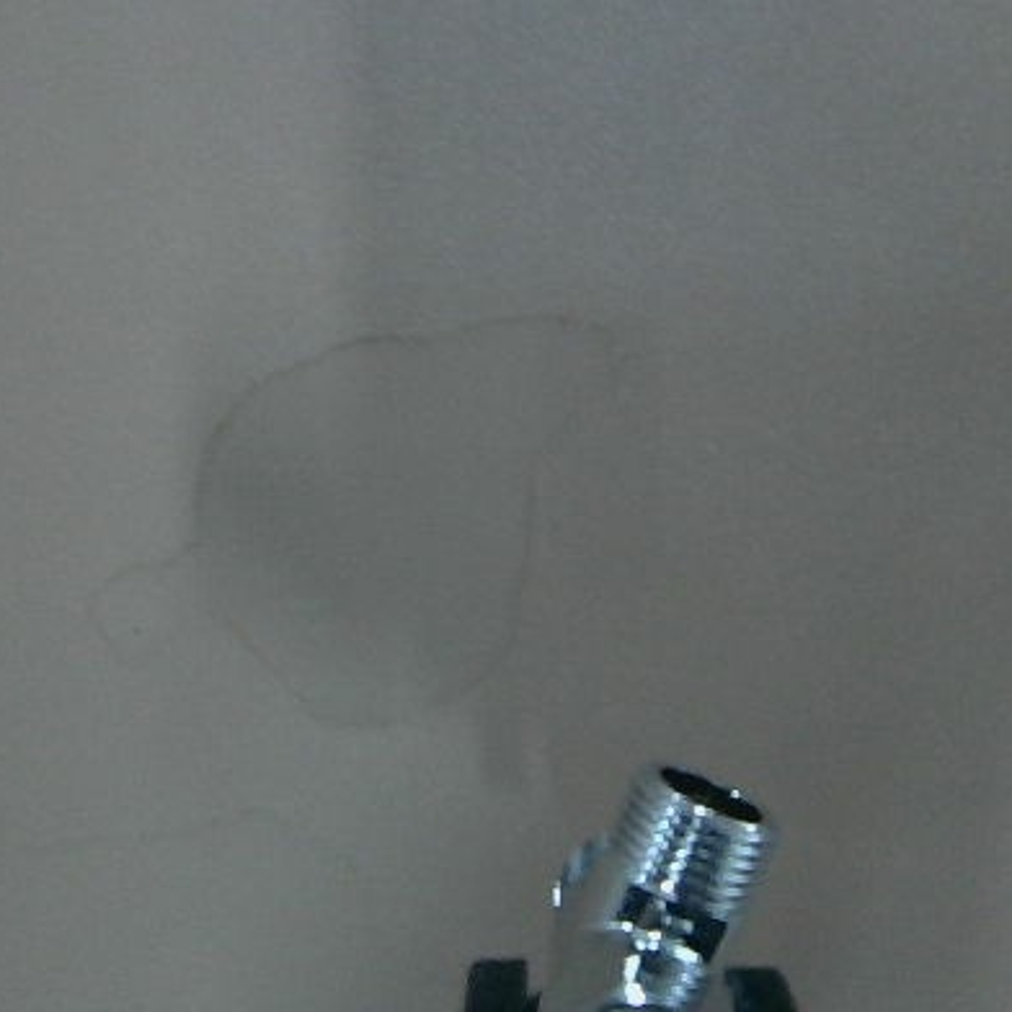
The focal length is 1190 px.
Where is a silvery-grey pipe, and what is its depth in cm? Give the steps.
Position in the image: (651, 897)
Edges: (568, 867), (722, 940)
Apparent size = sqrt((722 - 568)^2 + (940 - 867)^2) = 170 px
Physical size ≈ 2.0 cm
Distance = focal length * physical size / apparent size = 1190 * 2.0 / 170 = 14.0 cm
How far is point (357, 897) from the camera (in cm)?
21.8
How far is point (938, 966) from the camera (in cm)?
21.0
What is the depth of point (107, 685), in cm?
22.1
